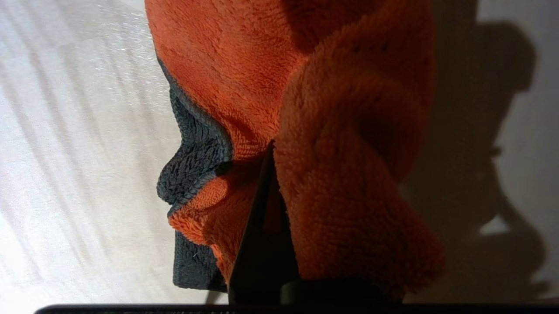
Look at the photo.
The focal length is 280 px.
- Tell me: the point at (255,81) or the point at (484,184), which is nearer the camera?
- The point at (255,81).
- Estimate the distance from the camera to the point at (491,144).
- 5.8 inches.
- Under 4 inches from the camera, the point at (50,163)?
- No.
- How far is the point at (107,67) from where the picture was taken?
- 5.5 inches.
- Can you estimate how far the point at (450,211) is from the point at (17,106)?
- 9.7 inches.
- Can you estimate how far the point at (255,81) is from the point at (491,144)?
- 5.0 inches.
